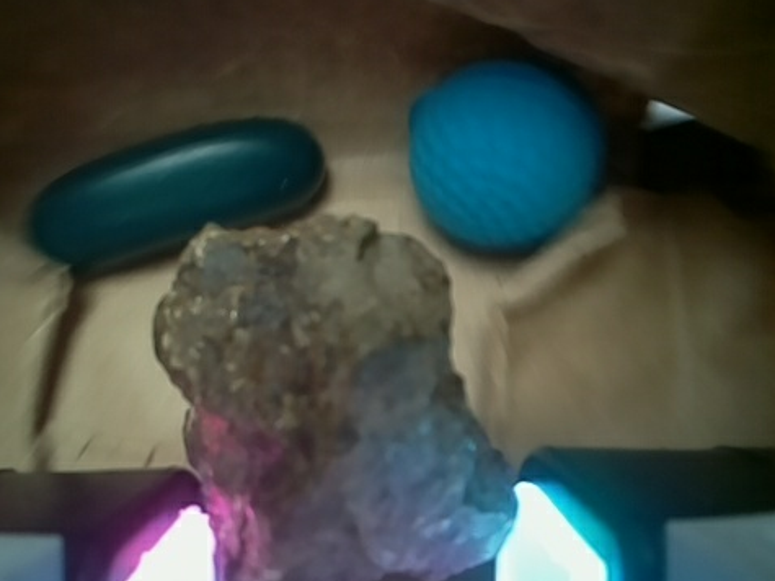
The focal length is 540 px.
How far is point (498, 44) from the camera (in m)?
0.116
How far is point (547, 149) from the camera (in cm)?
10.3
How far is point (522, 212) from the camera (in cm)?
10.7
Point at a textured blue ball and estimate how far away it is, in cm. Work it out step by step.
Location: (506, 137)
Edge pixels: (411, 157), (602, 157)
Span in pixels = 602 - 411 = 191 px
Real span ~ 3.9 cm
Distance from the camera = focal length * real span / span in pixels = 540 * 3.9 / 191 = 11.0 cm
